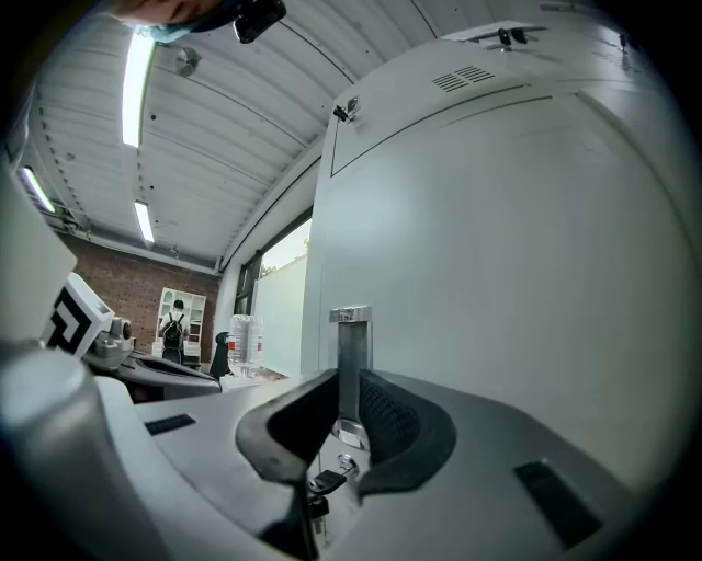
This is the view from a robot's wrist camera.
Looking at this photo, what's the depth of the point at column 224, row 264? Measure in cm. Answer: It's about 315.3 centimetres away.
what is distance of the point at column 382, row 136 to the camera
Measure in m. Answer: 0.147 metres from the camera.
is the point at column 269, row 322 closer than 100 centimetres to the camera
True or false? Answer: false
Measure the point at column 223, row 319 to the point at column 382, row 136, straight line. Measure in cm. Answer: About 370.9 centimetres.
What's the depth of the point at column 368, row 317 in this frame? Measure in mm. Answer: I'd say 109 millimetres.
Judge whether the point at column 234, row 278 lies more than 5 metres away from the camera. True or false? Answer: false
